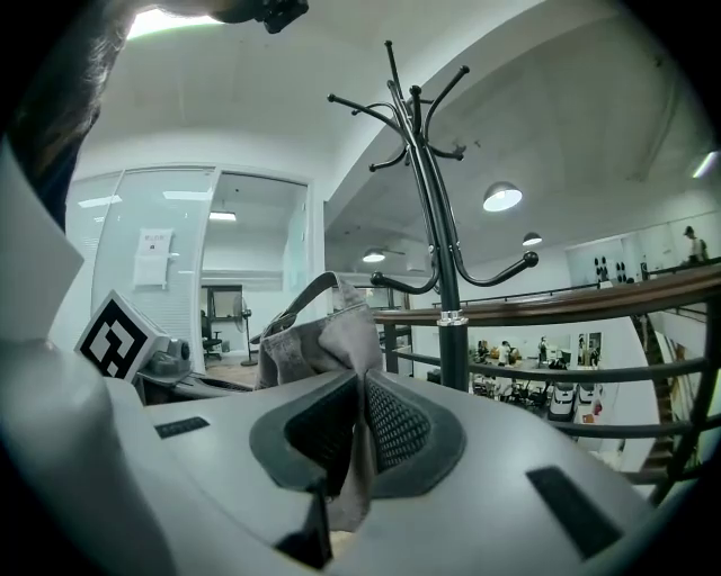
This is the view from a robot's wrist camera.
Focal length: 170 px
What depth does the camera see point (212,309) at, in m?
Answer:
3.42 meters.
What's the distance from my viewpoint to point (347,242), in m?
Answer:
4.70 meters.
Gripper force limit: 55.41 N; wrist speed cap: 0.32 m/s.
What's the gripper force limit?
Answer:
55.41 N
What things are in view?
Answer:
A gripper, a grey bag, a black coat rack, a black-and-white marker, a curved railing, glass partitions, ceiling lamps, an office chair and people in the background.
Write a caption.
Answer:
A gripper holds a grey bag near a black coat stand on an indoor balcony.
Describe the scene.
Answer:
A fisheye view from a gripper shows its jaws closed on a grey fabric bag beside a black coat rack. Behind them are a glass-walled office on the left and a curved railing on the right. Beyond the railing, a lower floor with people and equipment is visible.
